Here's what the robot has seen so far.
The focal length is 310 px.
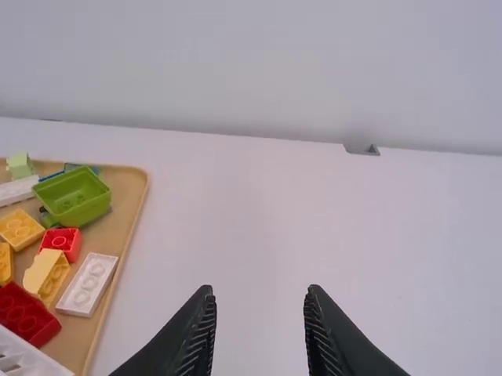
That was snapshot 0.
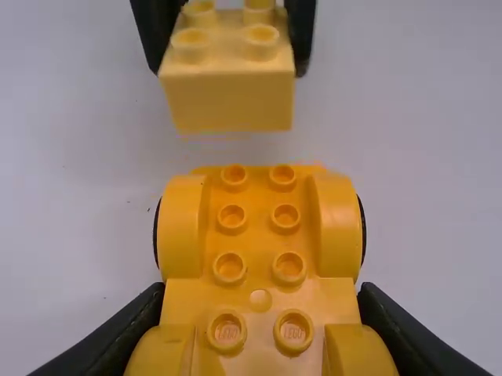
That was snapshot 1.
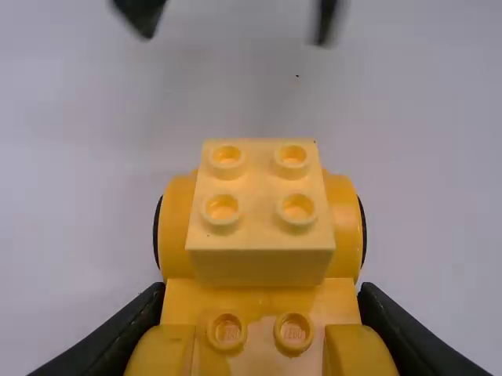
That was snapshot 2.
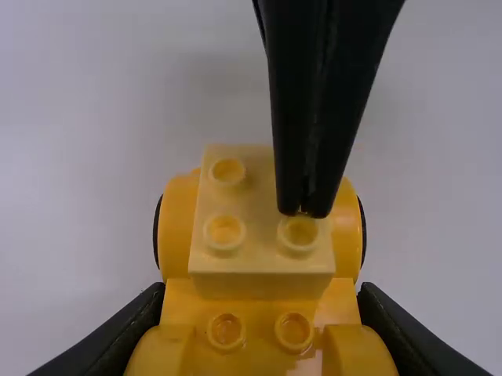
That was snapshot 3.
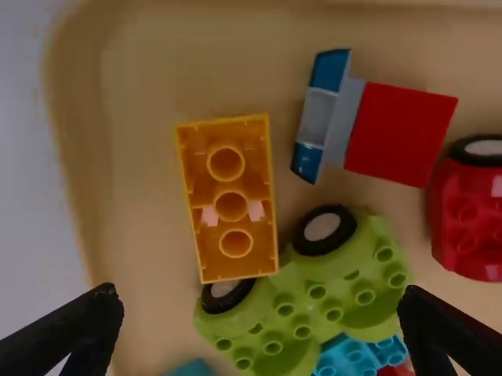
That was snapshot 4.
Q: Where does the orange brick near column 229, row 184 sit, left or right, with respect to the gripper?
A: Left
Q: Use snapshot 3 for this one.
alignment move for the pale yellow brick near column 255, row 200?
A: 0.0 in left, 1.5 in up
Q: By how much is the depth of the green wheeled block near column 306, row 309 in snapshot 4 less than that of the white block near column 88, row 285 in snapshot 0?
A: 6.6 in
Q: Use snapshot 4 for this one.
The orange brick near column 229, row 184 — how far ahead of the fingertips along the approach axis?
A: ~1.4 in
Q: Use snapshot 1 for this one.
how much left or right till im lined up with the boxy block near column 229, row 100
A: 0.3 in left
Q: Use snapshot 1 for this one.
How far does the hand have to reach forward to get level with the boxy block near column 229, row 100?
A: ~0.3 in
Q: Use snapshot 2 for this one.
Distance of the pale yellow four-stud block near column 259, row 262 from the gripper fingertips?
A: ~1.2 in
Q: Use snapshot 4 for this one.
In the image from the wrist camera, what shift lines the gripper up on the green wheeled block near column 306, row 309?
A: 0.9 in right, 1.5 in down
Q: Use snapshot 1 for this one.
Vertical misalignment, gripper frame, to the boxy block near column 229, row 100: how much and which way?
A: 2.3 in up
